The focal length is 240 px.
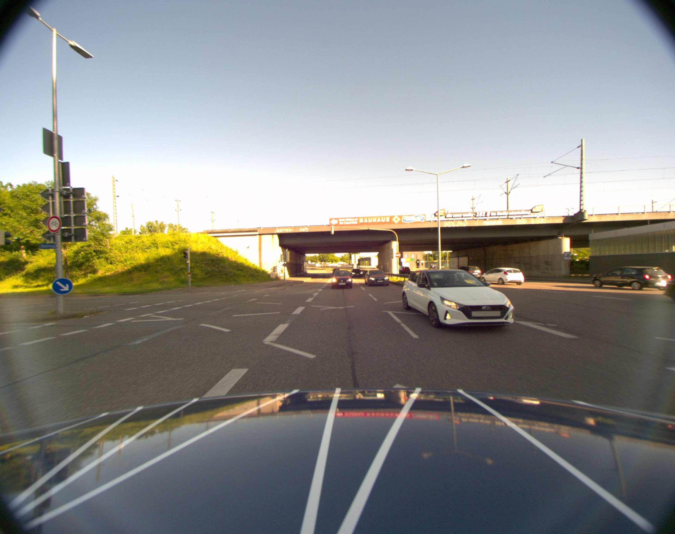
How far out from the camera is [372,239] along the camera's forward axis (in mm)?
32009

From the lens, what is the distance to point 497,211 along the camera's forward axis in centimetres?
2784

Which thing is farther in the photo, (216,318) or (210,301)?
(210,301)

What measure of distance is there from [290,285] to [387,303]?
614 inches

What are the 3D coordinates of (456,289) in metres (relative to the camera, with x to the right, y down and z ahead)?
(3.32, 0.55, 6.68)

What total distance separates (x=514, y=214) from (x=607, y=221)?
37.9 feet

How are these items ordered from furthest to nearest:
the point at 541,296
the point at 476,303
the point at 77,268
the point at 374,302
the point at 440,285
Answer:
the point at 77,268
the point at 541,296
the point at 374,302
the point at 440,285
the point at 476,303

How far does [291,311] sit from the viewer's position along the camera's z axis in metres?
9.17

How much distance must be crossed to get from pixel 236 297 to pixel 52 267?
3022cm

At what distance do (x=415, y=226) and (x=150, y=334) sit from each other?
27.9 m

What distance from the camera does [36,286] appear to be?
2343cm

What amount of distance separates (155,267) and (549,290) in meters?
34.8

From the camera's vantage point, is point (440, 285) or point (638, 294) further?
point (638, 294)

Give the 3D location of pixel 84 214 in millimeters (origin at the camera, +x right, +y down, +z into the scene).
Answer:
(-9221, -2005, 8590)

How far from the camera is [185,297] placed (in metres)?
15.4

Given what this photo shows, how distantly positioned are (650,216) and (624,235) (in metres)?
8.14

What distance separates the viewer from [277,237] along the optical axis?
31.8m

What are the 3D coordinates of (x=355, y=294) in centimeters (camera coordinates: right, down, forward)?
(103, 154, 1483)

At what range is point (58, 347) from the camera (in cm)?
549

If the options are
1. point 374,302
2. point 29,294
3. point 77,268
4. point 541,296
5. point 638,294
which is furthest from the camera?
point 77,268

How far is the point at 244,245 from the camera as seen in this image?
32440 millimetres

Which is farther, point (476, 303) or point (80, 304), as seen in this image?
point (80, 304)

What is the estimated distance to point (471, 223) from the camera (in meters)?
28.3
